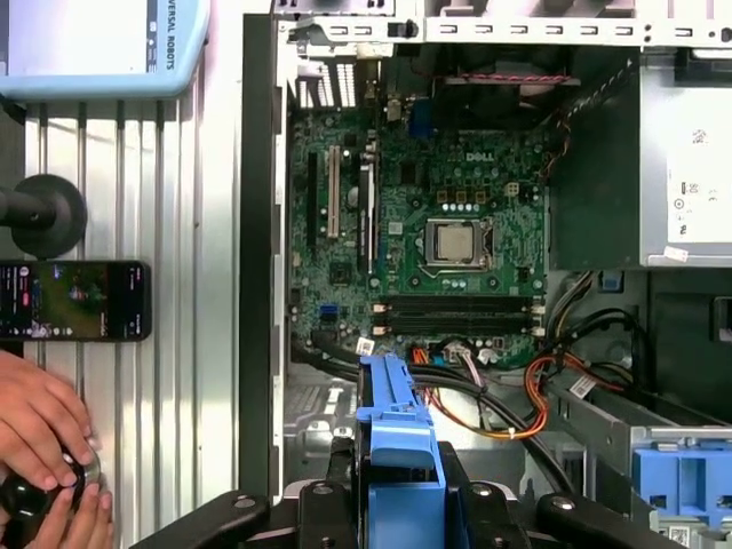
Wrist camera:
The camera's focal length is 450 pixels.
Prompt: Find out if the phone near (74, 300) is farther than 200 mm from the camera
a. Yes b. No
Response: a.

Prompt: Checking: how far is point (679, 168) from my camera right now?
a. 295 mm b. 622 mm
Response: a.

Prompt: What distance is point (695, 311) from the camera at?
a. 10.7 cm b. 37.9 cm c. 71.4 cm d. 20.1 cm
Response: b.

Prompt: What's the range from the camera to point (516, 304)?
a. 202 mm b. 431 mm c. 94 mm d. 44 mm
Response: b.

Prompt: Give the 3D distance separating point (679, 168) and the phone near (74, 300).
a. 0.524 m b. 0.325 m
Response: a.

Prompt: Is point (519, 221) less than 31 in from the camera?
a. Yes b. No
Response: a.

